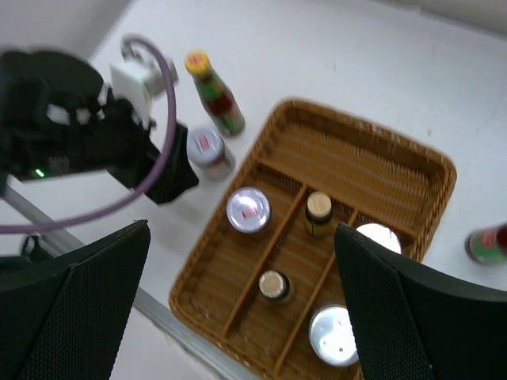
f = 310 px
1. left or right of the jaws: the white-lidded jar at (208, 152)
left
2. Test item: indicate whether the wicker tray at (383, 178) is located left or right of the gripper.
right
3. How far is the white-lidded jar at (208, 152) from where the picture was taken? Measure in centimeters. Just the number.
47.8
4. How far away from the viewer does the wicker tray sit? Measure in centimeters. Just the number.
50.4
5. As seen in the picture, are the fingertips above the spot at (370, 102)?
no
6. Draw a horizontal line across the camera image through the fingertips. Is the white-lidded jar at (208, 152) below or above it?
above
